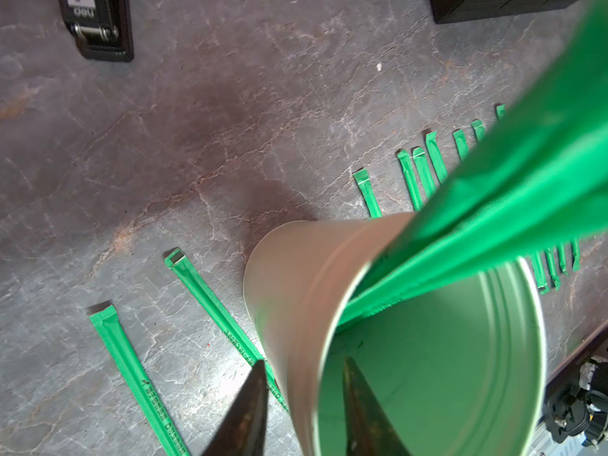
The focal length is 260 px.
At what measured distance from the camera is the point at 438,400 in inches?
5.23

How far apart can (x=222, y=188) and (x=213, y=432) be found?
7.34 inches

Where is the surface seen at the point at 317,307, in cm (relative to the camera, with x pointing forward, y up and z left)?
(8.4, -2.4, -0.5)

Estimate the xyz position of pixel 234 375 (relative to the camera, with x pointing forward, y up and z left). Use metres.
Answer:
(0.215, -0.115, 0.058)

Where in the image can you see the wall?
(297, 284)

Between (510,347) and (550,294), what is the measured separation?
356mm

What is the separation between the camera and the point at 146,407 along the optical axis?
0.632 ft

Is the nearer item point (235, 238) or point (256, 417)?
point (256, 417)

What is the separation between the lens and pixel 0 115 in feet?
0.537

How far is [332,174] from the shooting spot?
0.798 feet

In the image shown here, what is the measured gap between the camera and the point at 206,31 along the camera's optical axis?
0.205m

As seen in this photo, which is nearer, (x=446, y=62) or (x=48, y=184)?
(x=48, y=184)

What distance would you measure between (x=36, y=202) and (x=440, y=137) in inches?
14.20

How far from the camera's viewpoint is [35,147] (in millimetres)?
170

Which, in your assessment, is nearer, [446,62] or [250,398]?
[250,398]

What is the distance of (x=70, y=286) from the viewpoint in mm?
177

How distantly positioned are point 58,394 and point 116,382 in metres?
0.033

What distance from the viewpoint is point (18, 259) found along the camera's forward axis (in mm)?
168
